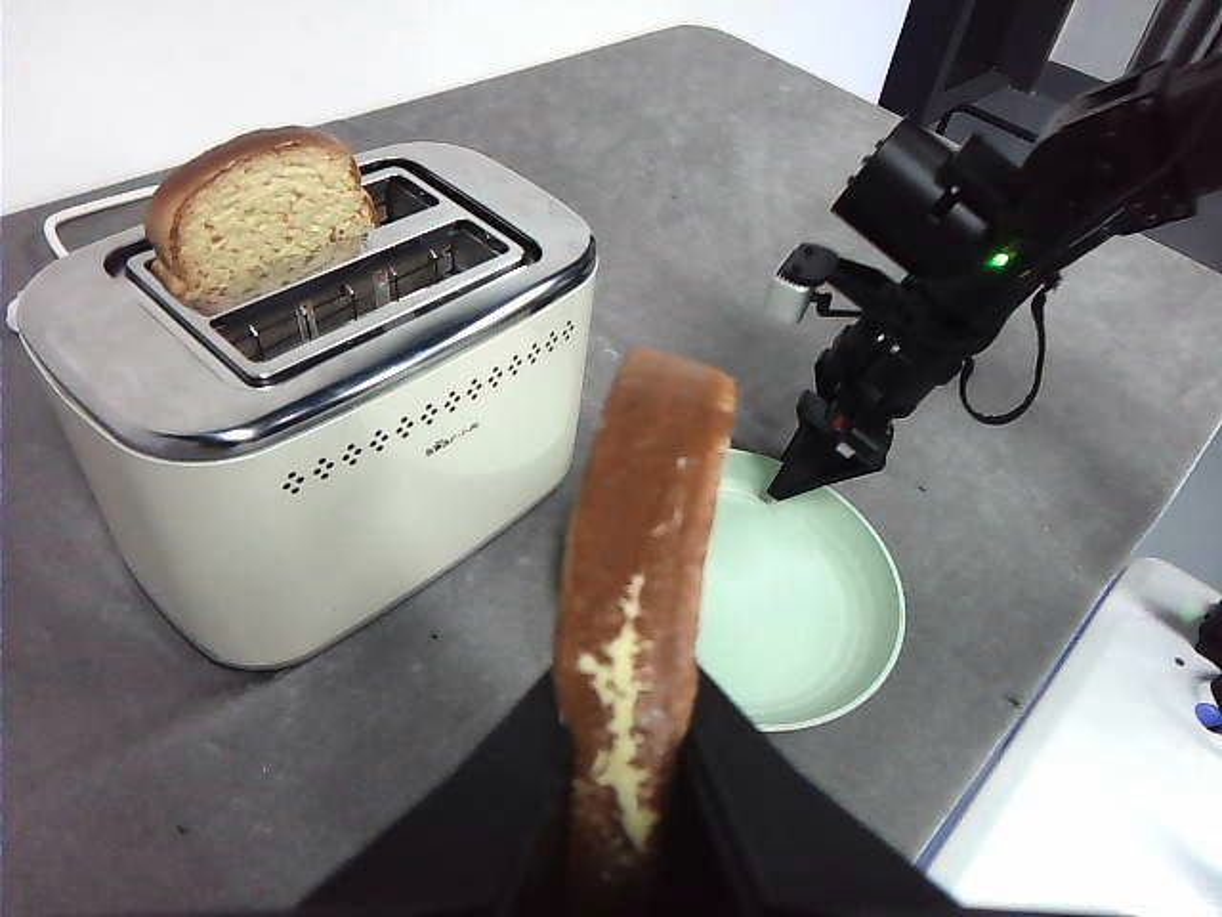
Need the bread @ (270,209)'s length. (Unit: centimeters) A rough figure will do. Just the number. 10
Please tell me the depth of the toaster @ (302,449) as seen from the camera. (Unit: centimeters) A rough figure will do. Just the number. 35
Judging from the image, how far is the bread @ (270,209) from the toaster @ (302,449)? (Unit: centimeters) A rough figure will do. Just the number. 12
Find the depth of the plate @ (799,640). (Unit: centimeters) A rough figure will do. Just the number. 51
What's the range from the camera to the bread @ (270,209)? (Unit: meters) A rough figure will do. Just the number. 0.40
